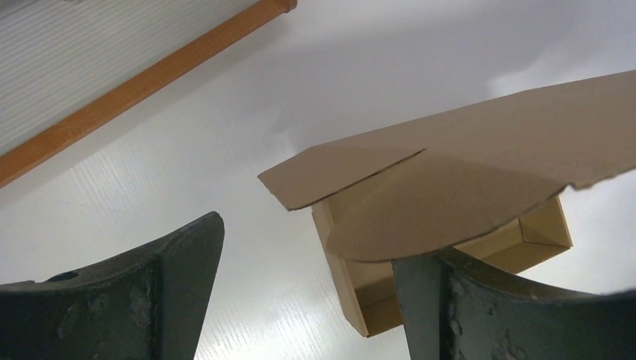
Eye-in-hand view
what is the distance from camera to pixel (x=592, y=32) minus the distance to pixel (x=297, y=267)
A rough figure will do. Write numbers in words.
eleven centimetres
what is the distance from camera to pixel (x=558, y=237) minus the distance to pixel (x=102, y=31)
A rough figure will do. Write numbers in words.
six centimetres
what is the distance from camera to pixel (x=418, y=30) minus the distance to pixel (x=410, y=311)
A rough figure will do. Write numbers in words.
twenty-eight centimetres
